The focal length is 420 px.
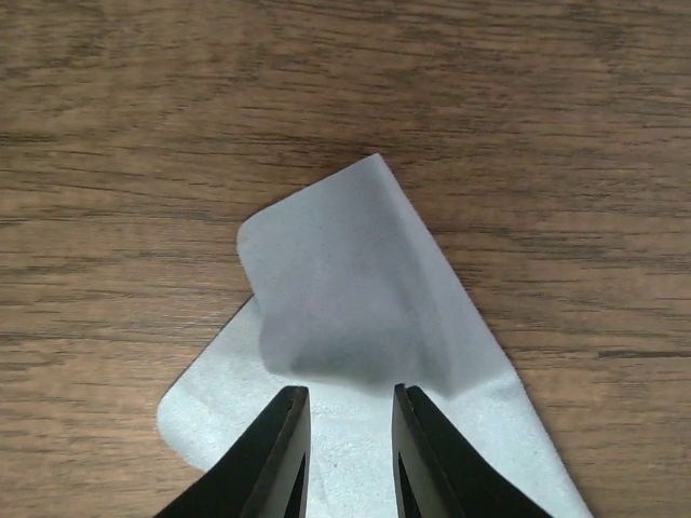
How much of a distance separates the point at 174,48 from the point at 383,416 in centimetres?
10.3

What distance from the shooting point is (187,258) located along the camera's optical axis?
0.333 feet

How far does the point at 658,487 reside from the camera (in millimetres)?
123

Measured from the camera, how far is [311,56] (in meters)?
0.09

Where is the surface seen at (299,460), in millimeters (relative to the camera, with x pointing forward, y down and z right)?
(90, 43, -9)

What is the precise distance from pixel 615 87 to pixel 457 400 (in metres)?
0.08

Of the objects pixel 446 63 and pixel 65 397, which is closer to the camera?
pixel 446 63

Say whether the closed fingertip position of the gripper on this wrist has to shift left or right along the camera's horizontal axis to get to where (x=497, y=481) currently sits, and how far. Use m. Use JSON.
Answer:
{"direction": "right", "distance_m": 0.019}

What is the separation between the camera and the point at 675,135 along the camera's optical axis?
9.5 cm

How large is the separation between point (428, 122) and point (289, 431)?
0.07m

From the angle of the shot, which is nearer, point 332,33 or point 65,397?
point 332,33

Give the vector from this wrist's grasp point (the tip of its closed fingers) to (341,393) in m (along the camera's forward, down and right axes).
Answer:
(0.017, 0.001, -0.002)

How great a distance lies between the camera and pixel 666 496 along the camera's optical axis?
0.12m

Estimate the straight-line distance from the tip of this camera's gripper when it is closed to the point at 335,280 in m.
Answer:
0.03

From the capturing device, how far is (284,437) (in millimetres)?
71

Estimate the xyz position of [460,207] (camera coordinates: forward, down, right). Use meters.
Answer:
(0.099, -0.012, 0.028)

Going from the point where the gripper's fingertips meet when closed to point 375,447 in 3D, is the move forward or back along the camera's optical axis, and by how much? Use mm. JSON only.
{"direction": "forward", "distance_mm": 23}

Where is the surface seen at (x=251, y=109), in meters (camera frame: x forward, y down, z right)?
(0.092, -0.033, -0.020)

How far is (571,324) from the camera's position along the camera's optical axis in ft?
0.35

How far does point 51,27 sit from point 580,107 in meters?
0.12

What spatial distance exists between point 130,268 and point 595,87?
115 millimetres

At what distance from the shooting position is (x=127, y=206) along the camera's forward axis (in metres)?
0.10

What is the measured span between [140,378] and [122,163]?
2.19 inches

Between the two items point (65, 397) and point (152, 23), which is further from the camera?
point (65, 397)

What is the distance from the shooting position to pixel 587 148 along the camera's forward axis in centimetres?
9.5
